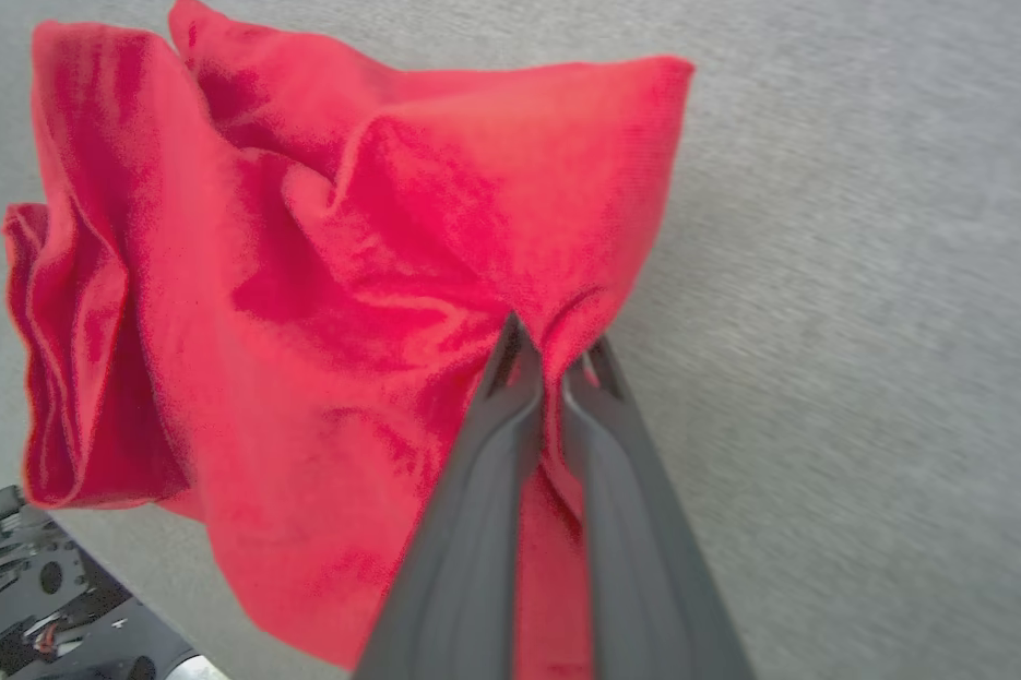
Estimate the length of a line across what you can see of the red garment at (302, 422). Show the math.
Real size ≈ 17.8 cm
Endpoints: (269, 631), (362, 56)
Apparent size = √((362 − 269)² + (631 − 56)²) = 582 px
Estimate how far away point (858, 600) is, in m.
0.141
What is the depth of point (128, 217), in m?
0.171
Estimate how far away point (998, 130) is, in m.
0.160
